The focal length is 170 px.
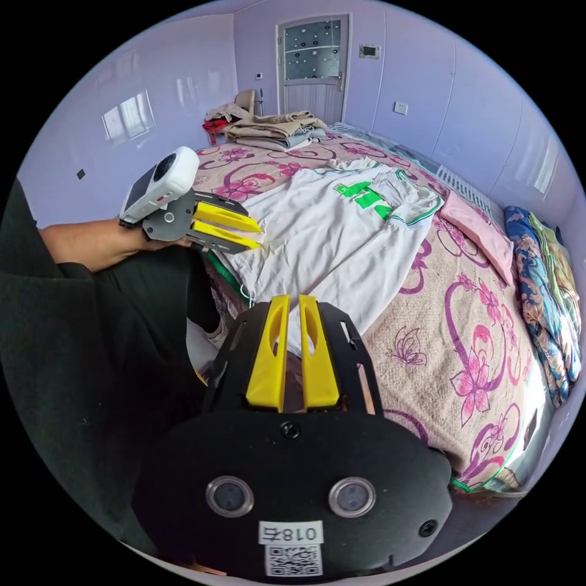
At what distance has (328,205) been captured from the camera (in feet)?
1.16

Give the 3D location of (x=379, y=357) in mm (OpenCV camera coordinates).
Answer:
(124, 83, 223)

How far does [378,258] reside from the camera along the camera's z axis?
0.28 m

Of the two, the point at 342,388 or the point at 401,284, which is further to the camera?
the point at 401,284

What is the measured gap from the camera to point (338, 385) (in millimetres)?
63

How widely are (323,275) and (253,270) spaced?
4.74 inches

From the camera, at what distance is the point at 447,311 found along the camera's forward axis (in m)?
0.24

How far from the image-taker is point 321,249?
28.7cm

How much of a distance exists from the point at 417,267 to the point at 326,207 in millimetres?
228

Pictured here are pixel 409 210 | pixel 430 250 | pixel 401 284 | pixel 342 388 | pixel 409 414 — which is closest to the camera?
pixel 342 388

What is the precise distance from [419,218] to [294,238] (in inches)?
13.17

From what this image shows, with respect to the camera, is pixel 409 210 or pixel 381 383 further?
pixel 409 210

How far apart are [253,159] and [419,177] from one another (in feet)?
2.32

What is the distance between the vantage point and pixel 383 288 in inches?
9.91

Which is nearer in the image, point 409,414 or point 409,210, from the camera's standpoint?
point 409,414

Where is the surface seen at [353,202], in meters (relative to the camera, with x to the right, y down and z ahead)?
(0.147, -0.235, 0.368)

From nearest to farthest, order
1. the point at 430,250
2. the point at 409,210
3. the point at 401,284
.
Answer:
the point at 401,284 → the point at 430,250 → the point at 409,210

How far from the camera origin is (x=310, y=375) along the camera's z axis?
6.8 centimetres

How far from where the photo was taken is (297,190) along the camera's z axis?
38.2 cm

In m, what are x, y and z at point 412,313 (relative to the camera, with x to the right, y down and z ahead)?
(0.188, 0.022, 0.234)

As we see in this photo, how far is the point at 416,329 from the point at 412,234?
239mm

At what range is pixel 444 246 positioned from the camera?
0.32 meters

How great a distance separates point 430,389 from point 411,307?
13.2cm
